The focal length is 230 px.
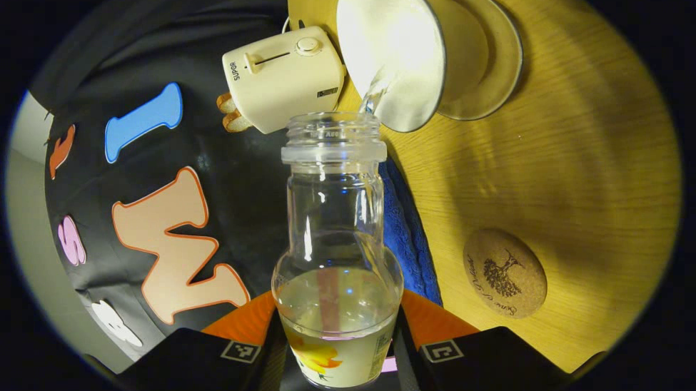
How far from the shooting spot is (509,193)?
0.469 feet

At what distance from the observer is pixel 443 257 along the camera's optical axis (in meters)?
0.292

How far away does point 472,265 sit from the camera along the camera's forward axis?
223 mm

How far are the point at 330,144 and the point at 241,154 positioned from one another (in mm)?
508

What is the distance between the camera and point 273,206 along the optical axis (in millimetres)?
530

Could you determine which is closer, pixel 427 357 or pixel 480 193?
pixel 427 357

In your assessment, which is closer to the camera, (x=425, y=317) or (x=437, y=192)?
(x=425, y=317)

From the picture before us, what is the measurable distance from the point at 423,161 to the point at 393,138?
2.59 inches

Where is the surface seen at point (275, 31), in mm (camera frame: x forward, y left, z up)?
(522, 227, 590)

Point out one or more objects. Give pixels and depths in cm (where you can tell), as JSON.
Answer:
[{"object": "blue cloth", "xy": [404, 231], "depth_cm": 31.0}, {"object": "teacup", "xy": [395, 50]}, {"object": "water bottle", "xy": [336, 247]}, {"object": "toaster", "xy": [281, 79], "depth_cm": 30.3}, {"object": "coaster", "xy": [504, 275], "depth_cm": 17.0}]

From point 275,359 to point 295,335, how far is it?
0.018 metres

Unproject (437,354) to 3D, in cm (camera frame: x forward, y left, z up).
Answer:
(6.3, -3.5, -7.0)

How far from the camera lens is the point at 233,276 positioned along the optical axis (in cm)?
47.4

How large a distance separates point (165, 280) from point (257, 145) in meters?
0.470

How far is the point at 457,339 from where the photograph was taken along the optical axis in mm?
71

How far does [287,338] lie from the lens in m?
0.102

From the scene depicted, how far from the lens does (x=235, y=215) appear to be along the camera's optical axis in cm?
49.9

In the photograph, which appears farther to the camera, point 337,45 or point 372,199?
point 337,45
